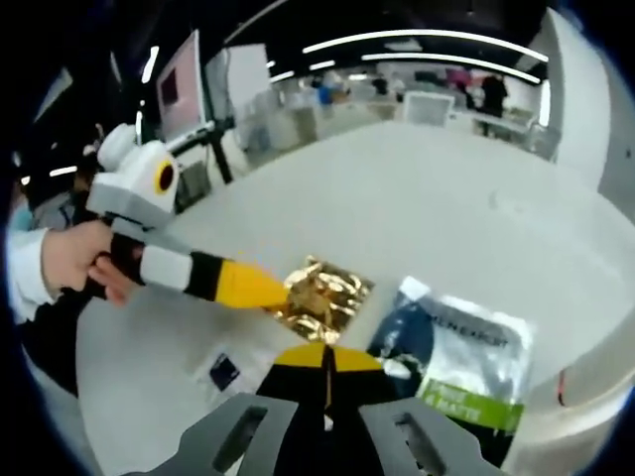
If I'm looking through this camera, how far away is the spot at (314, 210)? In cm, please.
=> 25.1cm.
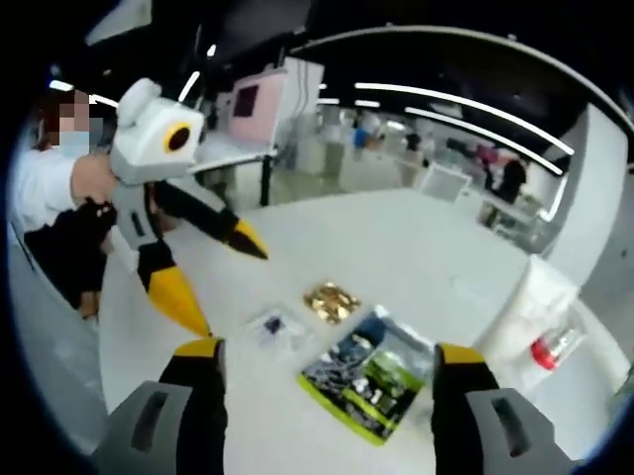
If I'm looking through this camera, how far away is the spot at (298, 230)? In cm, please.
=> 45.4cm.
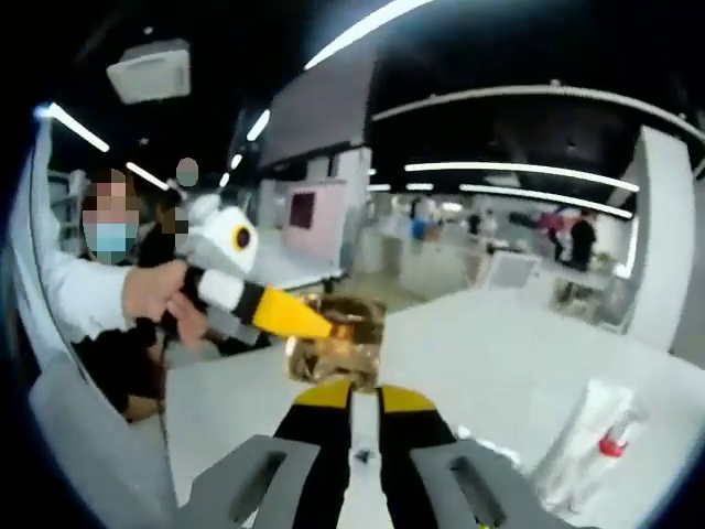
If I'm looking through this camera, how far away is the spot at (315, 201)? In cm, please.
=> 65.8cm.
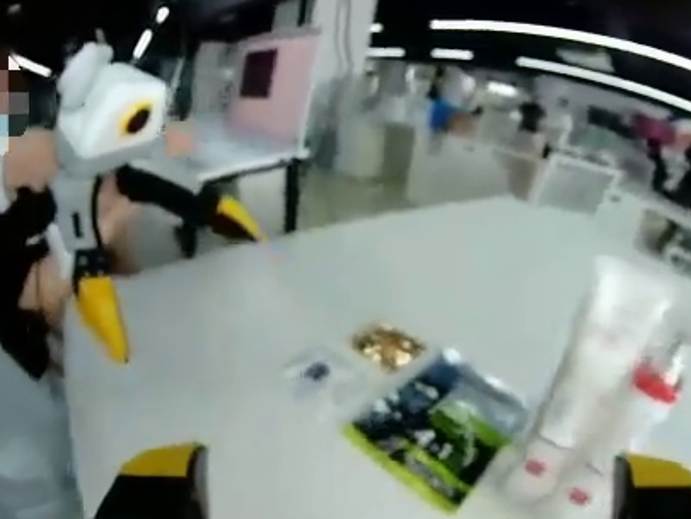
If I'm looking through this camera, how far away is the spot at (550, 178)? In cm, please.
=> 147.5cm.
